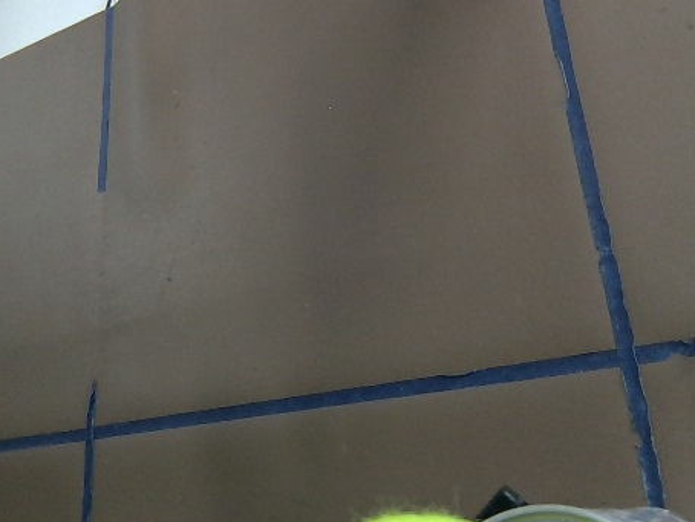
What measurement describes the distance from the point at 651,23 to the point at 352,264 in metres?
0.24

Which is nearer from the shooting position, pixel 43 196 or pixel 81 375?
pixel 81 375

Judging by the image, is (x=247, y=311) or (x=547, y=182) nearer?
(x=547, y=182)

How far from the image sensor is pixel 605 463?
38.1cm

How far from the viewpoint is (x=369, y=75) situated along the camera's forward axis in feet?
1.71

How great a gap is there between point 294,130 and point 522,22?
0.598 feet

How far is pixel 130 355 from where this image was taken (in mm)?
560

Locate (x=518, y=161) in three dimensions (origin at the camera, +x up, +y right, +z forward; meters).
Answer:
(0.063, 0.109, 0.449)

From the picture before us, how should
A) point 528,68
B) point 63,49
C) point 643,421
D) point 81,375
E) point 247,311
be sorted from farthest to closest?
point 63,49 → point 81,375 → point 247,311 → point 528,68 → point 643,421

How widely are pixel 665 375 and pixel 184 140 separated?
409mm

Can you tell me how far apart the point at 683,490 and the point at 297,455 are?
0.23 metres

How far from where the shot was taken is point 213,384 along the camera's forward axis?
0.52 meters

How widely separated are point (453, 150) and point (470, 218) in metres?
0.05

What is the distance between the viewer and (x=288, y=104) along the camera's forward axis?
0.55m

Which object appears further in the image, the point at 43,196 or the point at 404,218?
the point at 43,196

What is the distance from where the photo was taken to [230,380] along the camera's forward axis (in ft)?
1.67

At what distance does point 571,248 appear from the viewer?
419 mm

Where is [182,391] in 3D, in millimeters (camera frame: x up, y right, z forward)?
(-97, -122, 528)

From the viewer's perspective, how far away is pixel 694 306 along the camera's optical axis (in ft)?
1.25

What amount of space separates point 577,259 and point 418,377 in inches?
4.74

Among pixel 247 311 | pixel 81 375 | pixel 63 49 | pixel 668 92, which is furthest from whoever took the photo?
pixel 63 49

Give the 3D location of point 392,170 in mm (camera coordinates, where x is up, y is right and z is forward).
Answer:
(63, 31, 490)

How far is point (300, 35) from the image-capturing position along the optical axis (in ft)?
1.84
